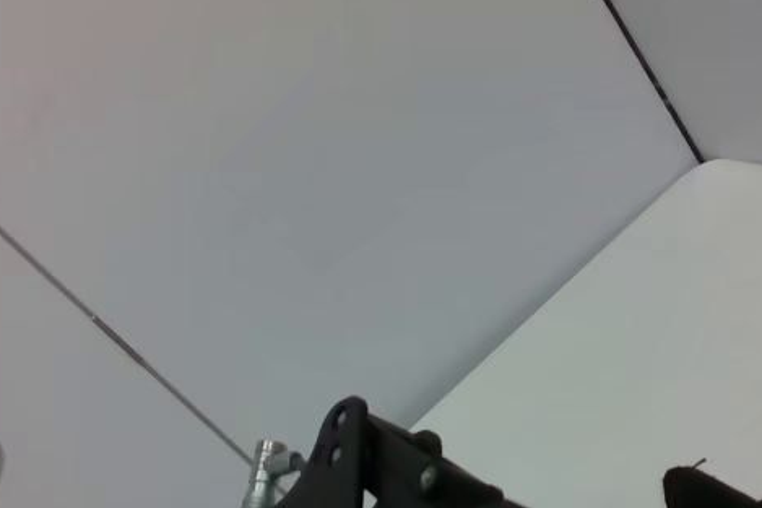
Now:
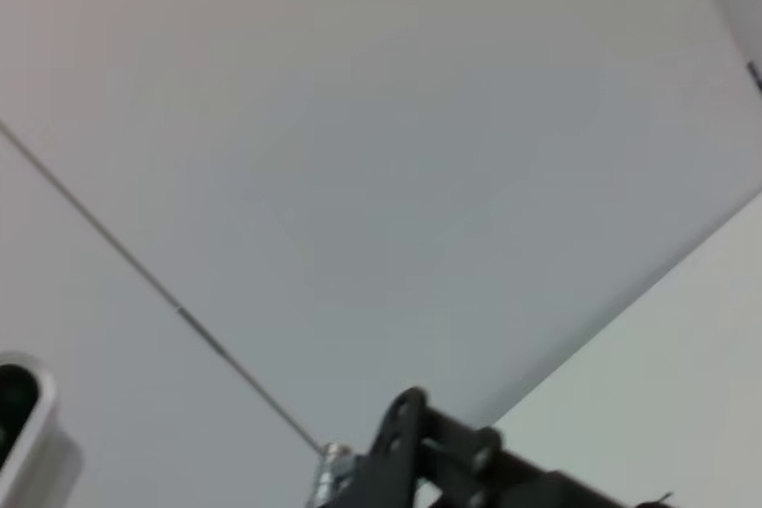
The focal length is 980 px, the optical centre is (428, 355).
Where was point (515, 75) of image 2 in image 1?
[424, 81]
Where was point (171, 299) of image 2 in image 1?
[85, 307]
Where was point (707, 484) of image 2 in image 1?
[614, 473]
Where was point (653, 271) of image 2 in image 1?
[566, 271]
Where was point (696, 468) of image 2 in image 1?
[604, 458]
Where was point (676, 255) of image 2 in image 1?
[587, 255]
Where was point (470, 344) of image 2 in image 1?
[389, 346]
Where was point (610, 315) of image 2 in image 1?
[525, 314]
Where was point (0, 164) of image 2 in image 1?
out of view
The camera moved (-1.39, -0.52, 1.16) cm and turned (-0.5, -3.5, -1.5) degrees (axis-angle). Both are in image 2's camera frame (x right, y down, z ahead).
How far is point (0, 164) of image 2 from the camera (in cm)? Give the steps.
Match in image 1: out of view, so can't triangulate
Estimated depth ~ 57.4 cm
